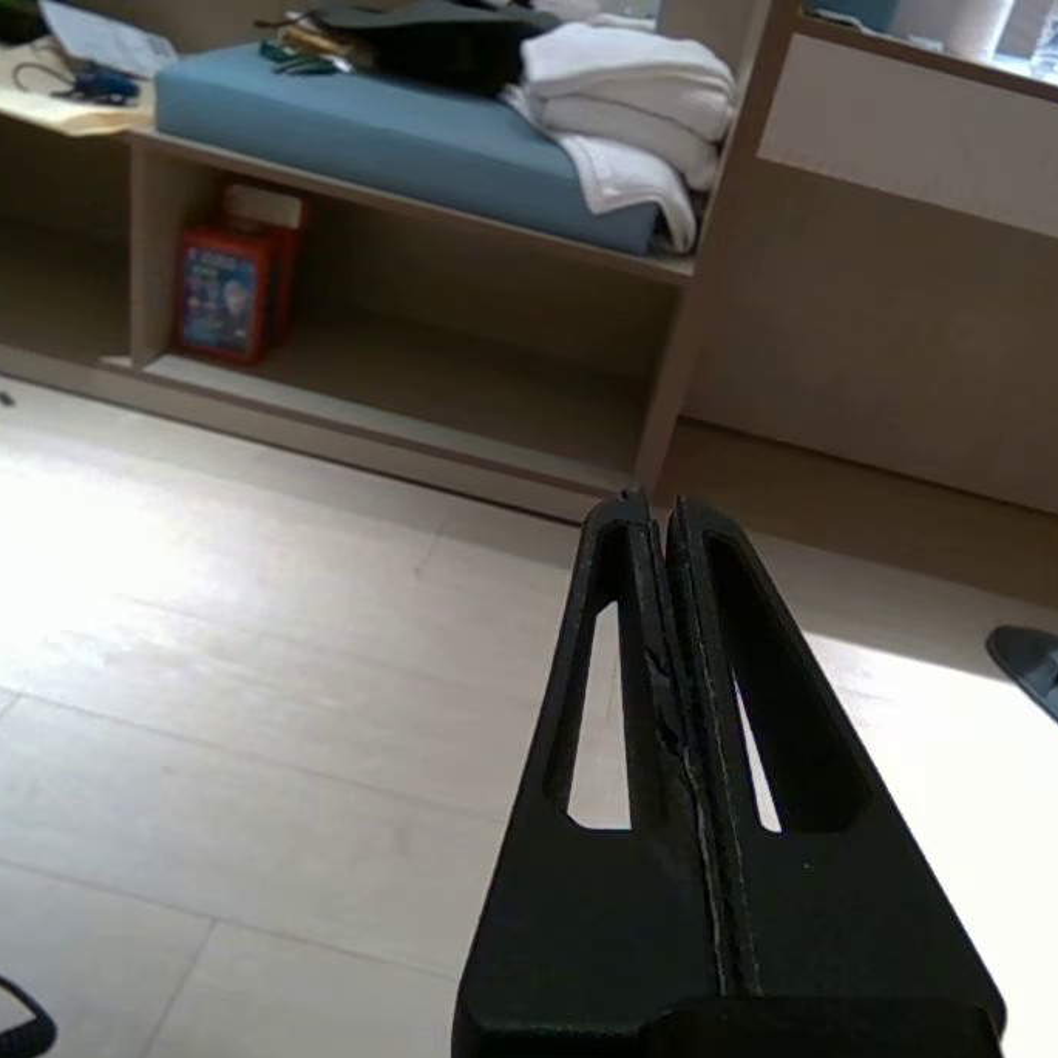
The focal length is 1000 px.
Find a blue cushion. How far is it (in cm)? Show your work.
Location: (431, 144)
Opposite edges: (160, 74), (578, 181)
Apparent size = √((578 - 160)² + (181 - 74)²) = 431 px
True size ≈ 57.9 cm
Depth = focal length · true size / apparent size = 1000 · 57.9 / 431 = 134.3 cm
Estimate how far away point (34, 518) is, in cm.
128.0
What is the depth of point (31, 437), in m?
1.44
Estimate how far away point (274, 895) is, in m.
0.90
